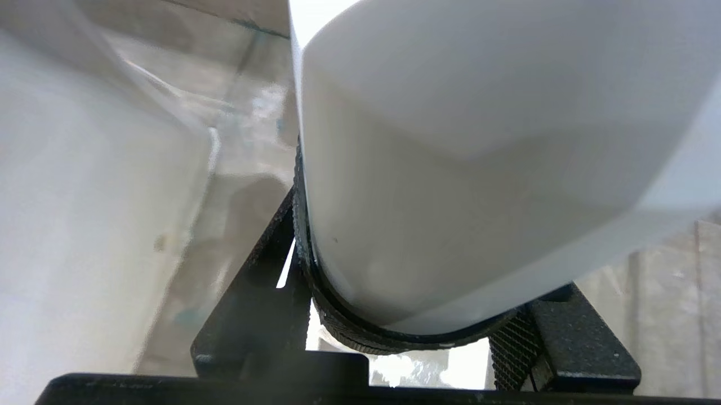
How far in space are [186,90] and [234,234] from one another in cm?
18.8

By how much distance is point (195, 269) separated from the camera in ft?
1.174

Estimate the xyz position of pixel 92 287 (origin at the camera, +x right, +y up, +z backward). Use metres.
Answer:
(-0.241, -0.076, -0.320)

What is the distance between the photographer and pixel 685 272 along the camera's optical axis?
0.401 metres

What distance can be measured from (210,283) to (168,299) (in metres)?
0.041

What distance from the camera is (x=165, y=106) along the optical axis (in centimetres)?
41.5

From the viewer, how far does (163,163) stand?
382mm

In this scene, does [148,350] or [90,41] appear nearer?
[148,350]

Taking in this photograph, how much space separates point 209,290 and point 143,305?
58 millimetres

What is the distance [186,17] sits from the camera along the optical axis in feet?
1.497

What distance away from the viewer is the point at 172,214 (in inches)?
14.58

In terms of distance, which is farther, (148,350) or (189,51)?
(189,51)

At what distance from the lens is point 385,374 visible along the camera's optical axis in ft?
1.123

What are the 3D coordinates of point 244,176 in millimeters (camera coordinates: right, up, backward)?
(-136, 30, -416)

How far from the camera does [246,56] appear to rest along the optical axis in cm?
46.2

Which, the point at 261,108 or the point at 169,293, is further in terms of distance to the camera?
the point at 261,108

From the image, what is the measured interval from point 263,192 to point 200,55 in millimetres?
195
